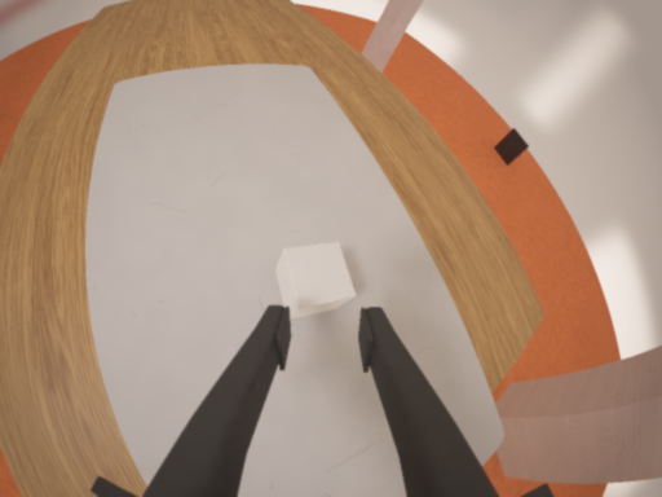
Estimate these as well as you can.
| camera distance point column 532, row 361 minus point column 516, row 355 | 97.3 cm |
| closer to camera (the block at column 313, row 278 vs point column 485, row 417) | the block at column 313, row 278 |
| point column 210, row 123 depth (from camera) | 23.5 cm |
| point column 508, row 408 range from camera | 88.1 cm |
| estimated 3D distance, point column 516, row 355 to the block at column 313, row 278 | 27.7 cm |
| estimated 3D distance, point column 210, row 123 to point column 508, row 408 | 149.2 cm |
